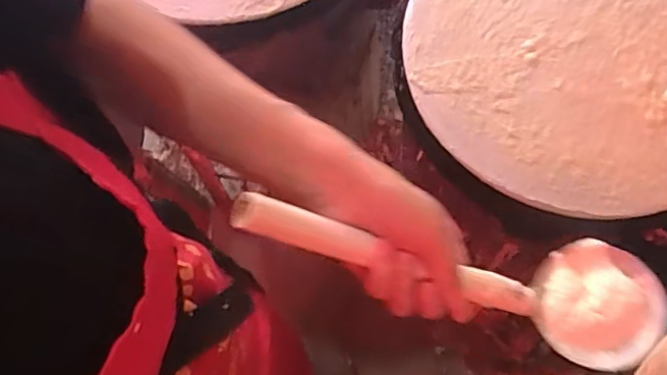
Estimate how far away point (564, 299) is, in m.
0.37
